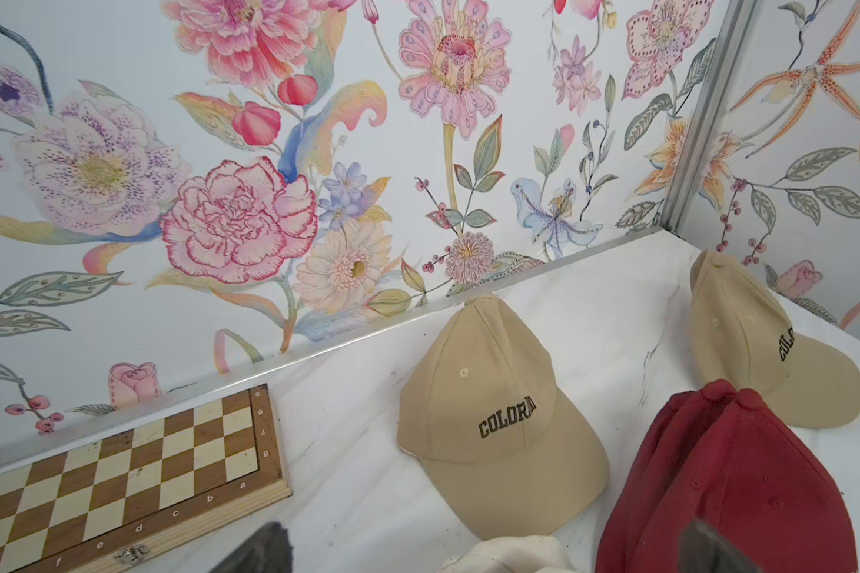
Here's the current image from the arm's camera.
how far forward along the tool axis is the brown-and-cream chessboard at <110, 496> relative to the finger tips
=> 6.9 inches
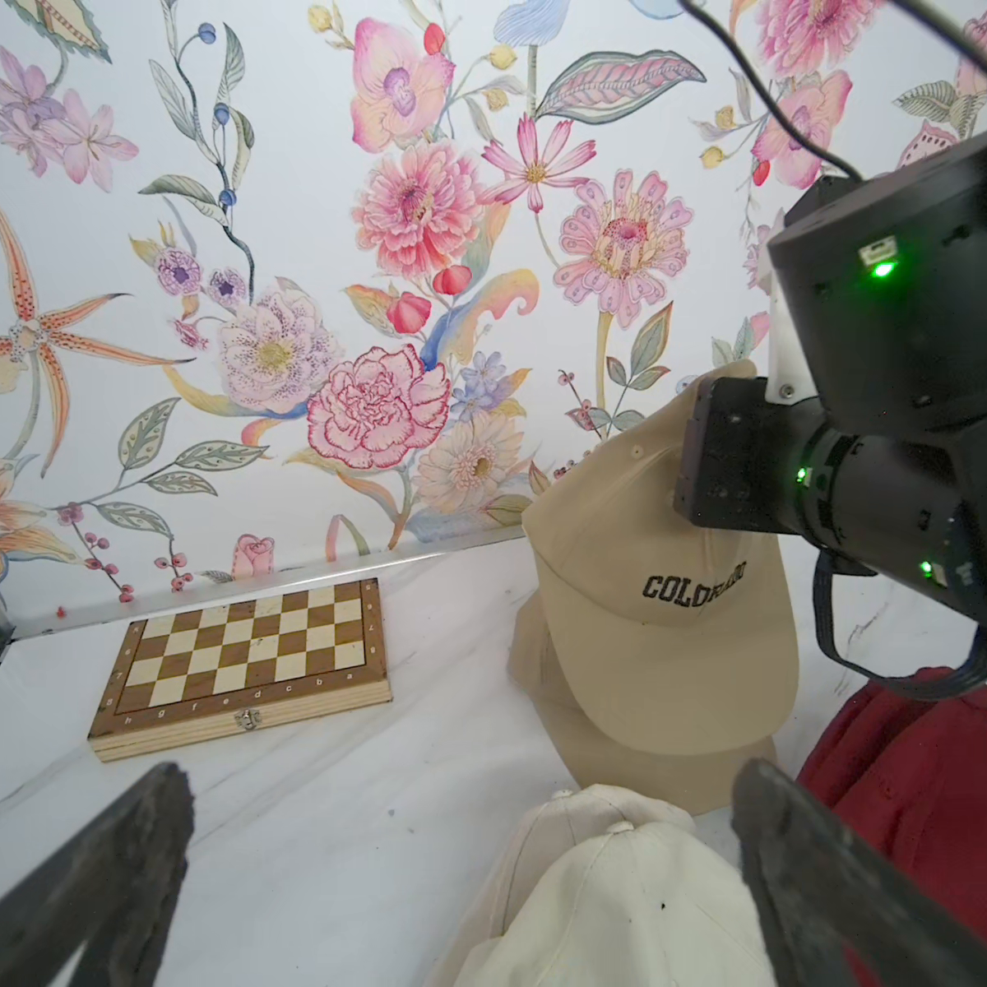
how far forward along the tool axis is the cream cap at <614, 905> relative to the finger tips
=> 3.2 inches
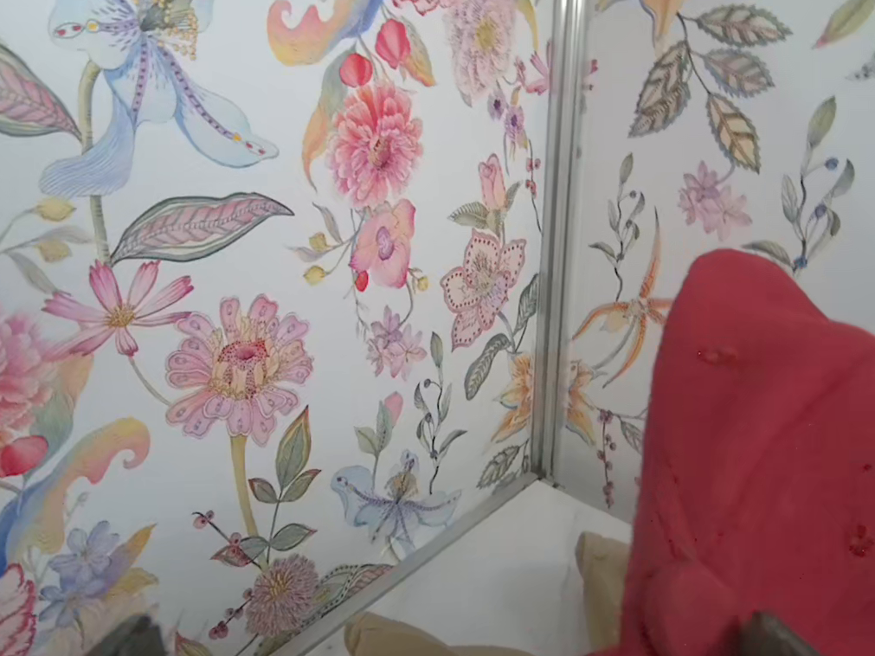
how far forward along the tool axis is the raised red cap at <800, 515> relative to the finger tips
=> 1.1 inches
